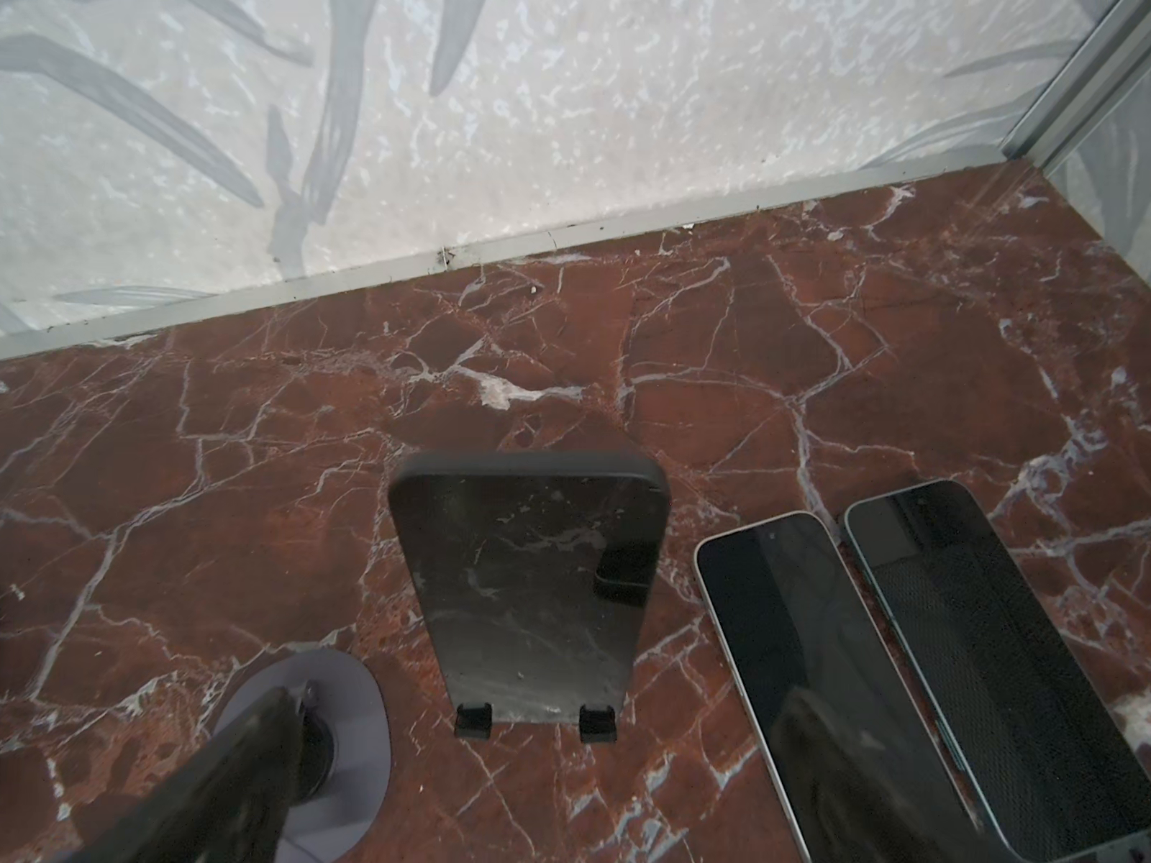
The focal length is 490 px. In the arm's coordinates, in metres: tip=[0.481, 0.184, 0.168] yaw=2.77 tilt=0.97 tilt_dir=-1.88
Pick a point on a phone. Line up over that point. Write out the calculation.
Phone: pixel (526, 583)
Where the gripper would land: (557, 715)
Gap right in the image ≈ -0.004 m
Gap up in the image ≈ 0.030 m
Image right, in the arm's axes = (cos(yaw), sin(yaw)) = (cos(2.77), sin(2.77)) = (-0.932, 0.363)
Image up, in the arm's axes = (-sin(yaw), cos(yaw)) = (-0.363, -0.932)
Move = gap right × image right + gap up × image up = -0.004 × (-0.932, 0.363) + 0.030 × (-0.363, -0.932) = (-0.007, -0.029) m
New position = tip + move = (0.481, 0.184) + (-0.007, -0.029) = (0.474, 0.155) m
Distance to move = √((-0.007)² + (-0.029)²) = 0.030 m
Lined up before the move (within 0.02 m)? 0.030 ≥ 0.02, so no
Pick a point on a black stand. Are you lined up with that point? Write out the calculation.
Black stand: pixel (472, 721)
Where the gripper would land: (557, 715)
Gap right in the image ≈ -0.038 m
Gap up in the image ≈ -0.003 m
Image right, in the arm's axes = (cos(yaw), sin(yaw)) = (cos(2.77), sin(2.77)) = (-0.932, 0.363)
Image up, in the arm's axes = (-sin(yaw), cos(yaw)) = (-0.363, -0.932)
Move = gap right × image right + gap up × image up = -0.038 × (-0.932, 0.363) + (-0.003) × (-0.363, -0.932) = (0.037, -0.011) m
New position = tip + move = (0.481, 0.184) + (0.037, -0.011) = (0.518, 0.173) m
Distance to move = √(0.037² + (-0.011)²) = 0.039 m
Lined up (within 0.02 m)? 0.039 ≥ 0.02, so no
